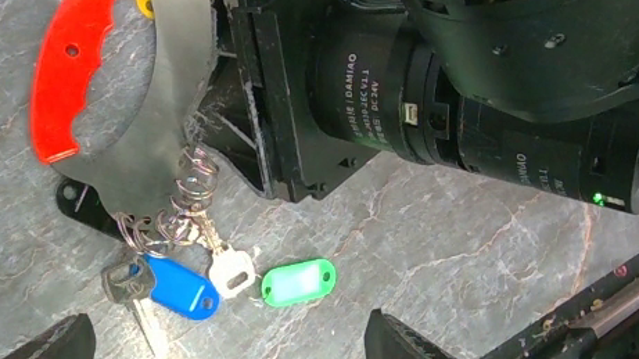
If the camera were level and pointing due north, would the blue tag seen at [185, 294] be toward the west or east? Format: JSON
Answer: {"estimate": "west"}
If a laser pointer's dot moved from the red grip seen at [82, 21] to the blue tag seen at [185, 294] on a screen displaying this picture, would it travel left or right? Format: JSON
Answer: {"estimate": "right"}
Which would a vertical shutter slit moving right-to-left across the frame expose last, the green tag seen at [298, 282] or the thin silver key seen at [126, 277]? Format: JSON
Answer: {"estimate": "the thin silver key"}
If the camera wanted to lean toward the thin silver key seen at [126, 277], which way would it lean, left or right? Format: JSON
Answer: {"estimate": "left"}
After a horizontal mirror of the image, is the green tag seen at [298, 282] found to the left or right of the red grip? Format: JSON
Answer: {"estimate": "left"}
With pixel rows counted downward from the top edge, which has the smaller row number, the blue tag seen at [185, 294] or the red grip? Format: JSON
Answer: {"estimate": "the red grip"}
